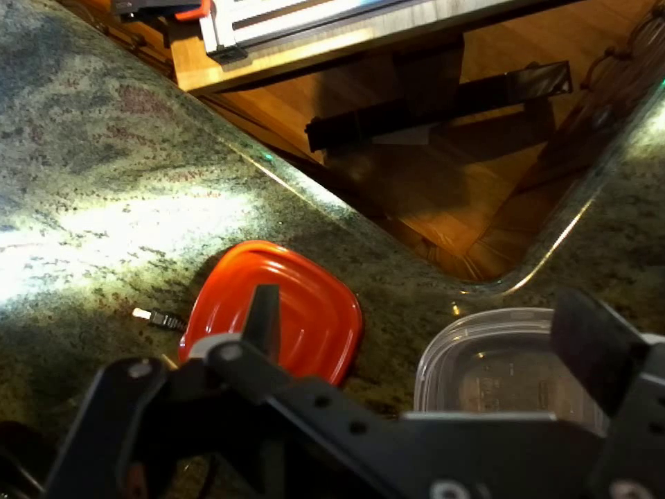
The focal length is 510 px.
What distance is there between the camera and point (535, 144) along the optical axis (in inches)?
49.28

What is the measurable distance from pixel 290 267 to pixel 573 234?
24.4 centimetres

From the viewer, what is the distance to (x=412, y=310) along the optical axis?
460 mm

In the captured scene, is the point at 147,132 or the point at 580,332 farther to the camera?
the point at 147,132

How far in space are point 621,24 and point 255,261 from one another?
3.759ft

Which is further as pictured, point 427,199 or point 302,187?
point 427,199

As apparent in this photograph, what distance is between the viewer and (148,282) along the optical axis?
514 mm

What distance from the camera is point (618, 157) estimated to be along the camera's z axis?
1.373 feet

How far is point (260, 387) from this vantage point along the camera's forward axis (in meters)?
0.100

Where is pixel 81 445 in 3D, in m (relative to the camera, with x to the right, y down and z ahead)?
(-0.043, 0.033, 0.086)

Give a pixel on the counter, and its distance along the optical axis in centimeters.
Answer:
(79,139), 52.3 centimeters

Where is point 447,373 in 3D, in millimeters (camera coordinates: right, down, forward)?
(81, 88, 360)

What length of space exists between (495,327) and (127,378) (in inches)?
11.69

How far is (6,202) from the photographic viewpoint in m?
0.546

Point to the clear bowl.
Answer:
[481,373]

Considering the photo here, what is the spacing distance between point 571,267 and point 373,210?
0.921 metres

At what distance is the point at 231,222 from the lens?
49.1 cm

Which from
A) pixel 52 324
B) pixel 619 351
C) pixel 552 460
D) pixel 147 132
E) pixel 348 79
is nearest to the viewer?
pixel 552 460

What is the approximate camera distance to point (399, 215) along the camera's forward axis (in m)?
1.330
